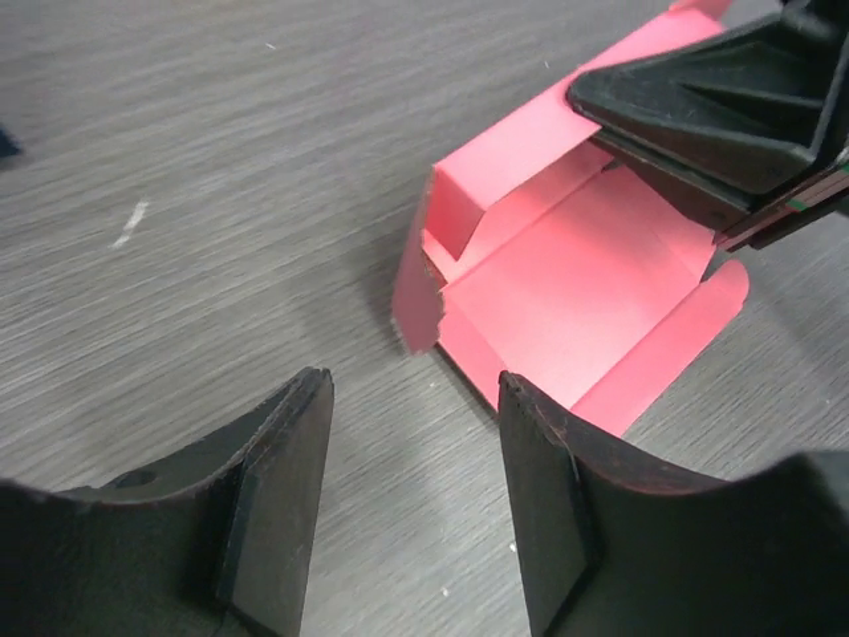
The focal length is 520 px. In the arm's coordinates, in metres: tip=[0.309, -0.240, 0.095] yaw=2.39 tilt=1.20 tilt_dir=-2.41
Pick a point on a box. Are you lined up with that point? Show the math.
Box: pixel (571, 272)
Going straight down, the gripper lands at: (372, 419)
Error right in the image ≈ 0.098 m
Error up in the image ≈ 0.075 m
Image right, in the arm's axes = (cos(yaw), sin(yaw)) = (cos(2.39), sin(2.39)) = (-0.731, 0.683)
Image up, in the arm's axes = (-sin(yaw), cos(yaw)) = (-0.683, -0.731)
Move = error right * image right + error up * image up = 0.098 * (-0.731, 0.683) + 0.075 * (-0.683, -0.731) = (-0.123, 0.012) m
Target = tip + move = (0.309, -0.240) + (-0.123, 0.012) = (0.186, -0.228) m
Distance to move = sqrt((-0.123)^2 + 0.012^2) = 0.124 m
Lined up (within 0.02 m)? 0.124 >= 0.02, so no
